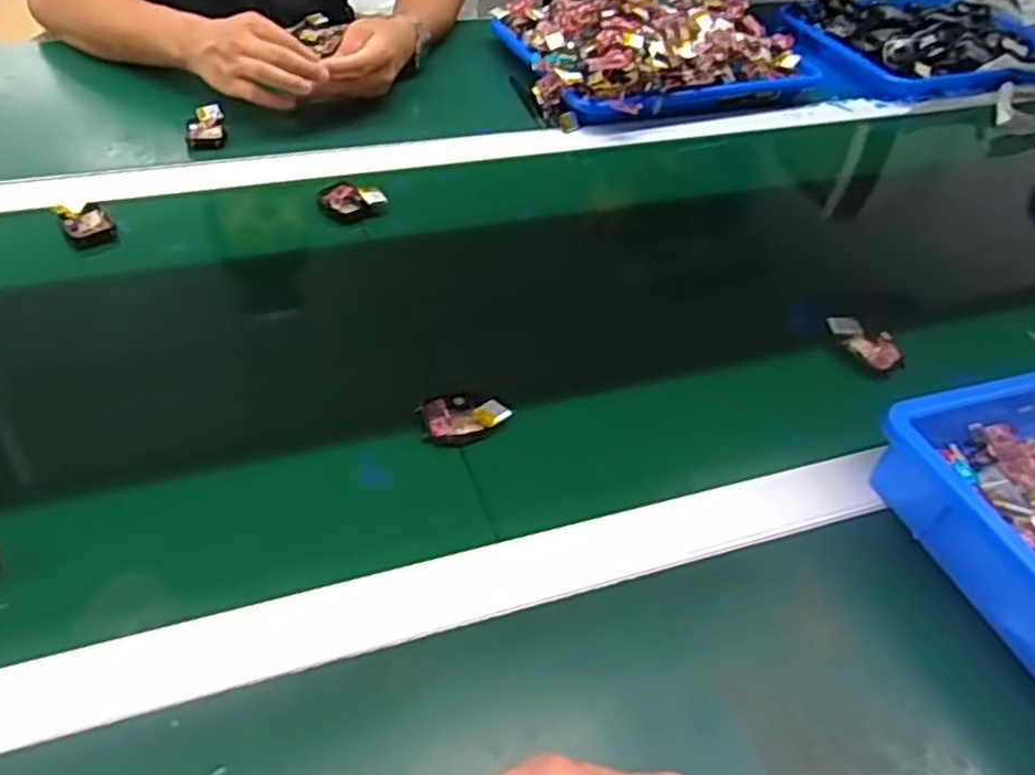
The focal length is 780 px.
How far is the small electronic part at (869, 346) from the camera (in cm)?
61.3
